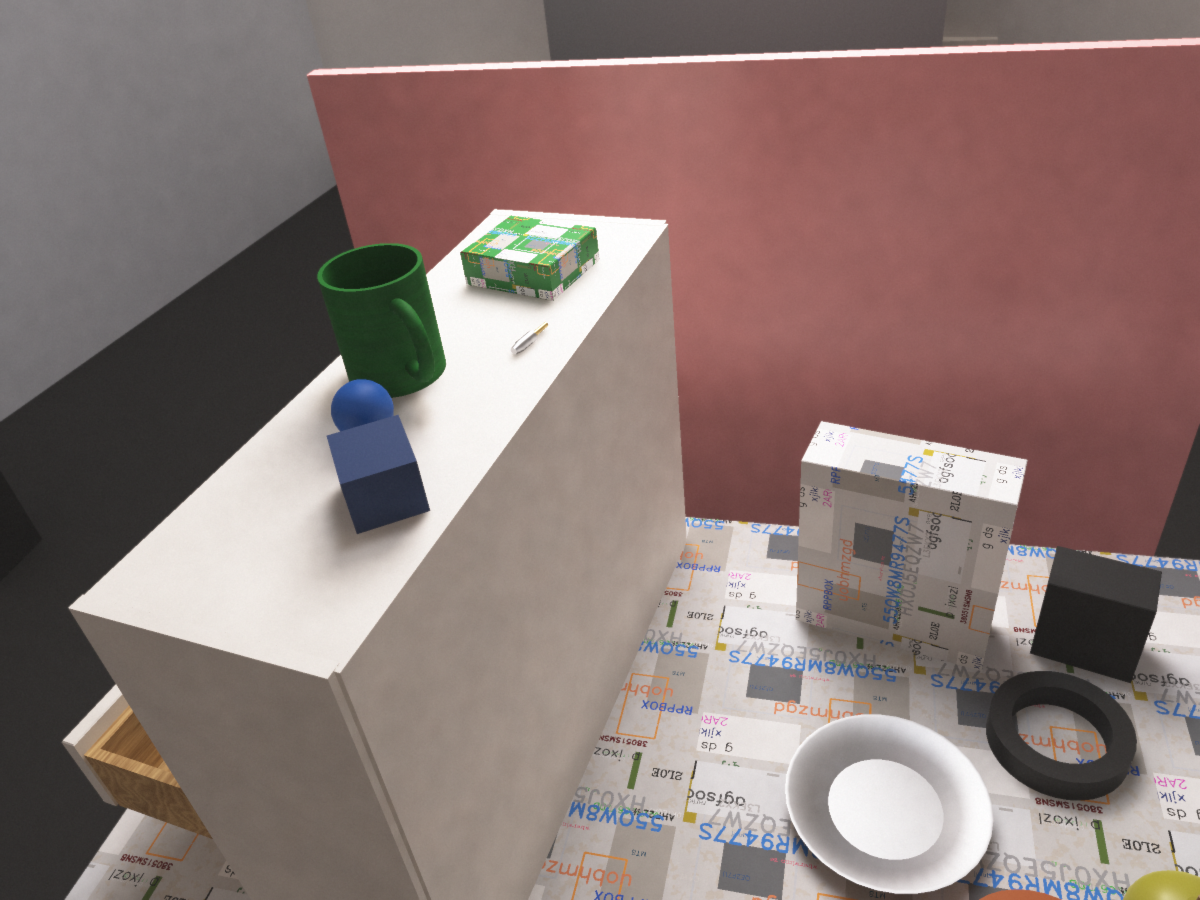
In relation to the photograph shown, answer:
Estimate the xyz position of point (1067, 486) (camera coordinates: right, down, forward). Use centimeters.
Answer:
(56.0, 4.4, 114.1)

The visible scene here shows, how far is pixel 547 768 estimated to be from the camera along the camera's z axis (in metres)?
0.733

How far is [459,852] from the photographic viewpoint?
1.986 feet

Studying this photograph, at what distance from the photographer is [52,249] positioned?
295.2 centimetres

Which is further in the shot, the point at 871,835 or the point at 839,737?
the point at 839,737

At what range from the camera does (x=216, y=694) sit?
19.76 inches

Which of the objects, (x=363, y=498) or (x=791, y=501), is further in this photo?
(x=791, y=501)

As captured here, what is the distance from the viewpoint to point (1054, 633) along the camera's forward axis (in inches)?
33.28

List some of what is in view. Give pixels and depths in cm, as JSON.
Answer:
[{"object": "plug", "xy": [527, 339], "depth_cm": 66.9}]

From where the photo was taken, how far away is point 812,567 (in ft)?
2.889

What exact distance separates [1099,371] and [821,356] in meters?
0.297

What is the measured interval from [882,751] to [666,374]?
1.232 feet

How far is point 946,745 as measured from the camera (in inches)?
30.93

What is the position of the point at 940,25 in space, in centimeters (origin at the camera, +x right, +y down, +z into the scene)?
(60.3, -75.1, 168.5)

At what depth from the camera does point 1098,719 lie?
798 millimetres

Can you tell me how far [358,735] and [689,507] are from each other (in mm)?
862

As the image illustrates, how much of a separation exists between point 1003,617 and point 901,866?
0.292 m

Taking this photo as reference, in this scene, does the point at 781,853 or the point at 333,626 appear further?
the point at 781,853
